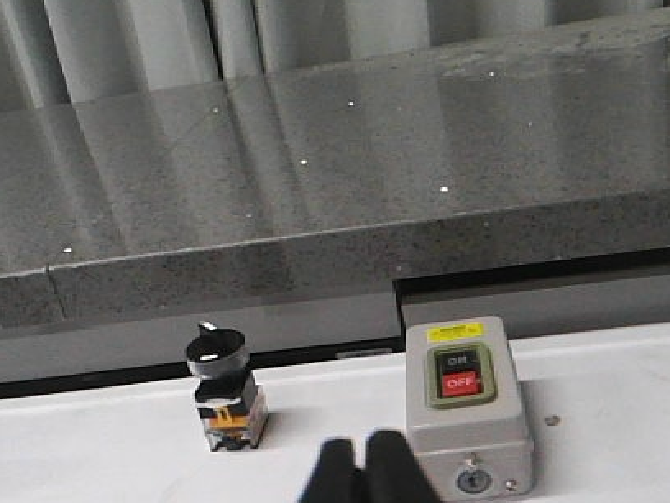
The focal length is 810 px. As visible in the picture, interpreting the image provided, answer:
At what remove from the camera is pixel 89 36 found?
1.15 m

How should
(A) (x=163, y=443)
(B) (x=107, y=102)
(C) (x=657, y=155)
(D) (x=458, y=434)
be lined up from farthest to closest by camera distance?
(B) (x=107, y=102), (C) (x=657, y=155), (A) (x=163, y=443), (D) (x=458, y=434)

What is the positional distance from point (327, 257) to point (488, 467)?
182mm

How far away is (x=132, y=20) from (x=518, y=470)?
93.5 centimetres

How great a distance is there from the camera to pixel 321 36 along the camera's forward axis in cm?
115.1

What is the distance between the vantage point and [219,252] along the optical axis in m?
0.52

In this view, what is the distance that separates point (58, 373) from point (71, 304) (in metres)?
0.07

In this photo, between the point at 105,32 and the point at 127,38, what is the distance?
3.0cm

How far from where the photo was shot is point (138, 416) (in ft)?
1.74

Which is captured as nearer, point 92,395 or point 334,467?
point 334,467

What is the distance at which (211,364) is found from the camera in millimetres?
453

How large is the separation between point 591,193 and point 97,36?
865 mm

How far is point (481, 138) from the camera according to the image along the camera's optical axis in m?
0.65

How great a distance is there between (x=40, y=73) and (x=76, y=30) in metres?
0.09

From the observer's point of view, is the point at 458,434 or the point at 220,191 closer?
the point at 458,434

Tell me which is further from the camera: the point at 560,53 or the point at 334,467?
the point at 560,53

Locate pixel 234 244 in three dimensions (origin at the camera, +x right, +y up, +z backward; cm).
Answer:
(-6.5, 0.5, -51.9)

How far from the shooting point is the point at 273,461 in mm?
462

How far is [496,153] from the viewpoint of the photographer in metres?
0.60

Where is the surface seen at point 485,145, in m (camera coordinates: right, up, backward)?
(0.117, 0.082, -0.629)

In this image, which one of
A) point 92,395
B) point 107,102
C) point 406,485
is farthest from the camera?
point 107,102

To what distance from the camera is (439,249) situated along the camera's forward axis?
19.90 inches

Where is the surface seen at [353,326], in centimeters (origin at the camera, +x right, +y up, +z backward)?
(1.3, -5.1, -55.1)
